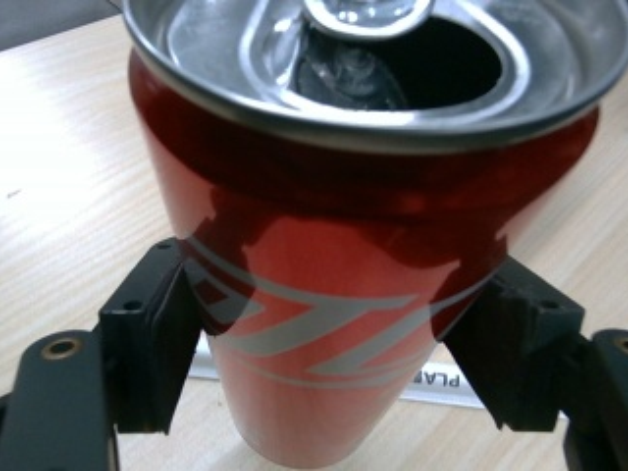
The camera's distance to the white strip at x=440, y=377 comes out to 22 cm.
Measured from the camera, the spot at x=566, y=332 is 7 cm away.
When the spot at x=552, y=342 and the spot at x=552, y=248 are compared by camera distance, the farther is the spot at x=552, y=248.
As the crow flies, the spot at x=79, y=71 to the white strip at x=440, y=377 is 39 cm.
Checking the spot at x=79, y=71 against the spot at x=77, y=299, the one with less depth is the spot at x=77, y=299.
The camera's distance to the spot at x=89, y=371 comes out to 6 cm.
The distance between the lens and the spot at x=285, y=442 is 11 cm.
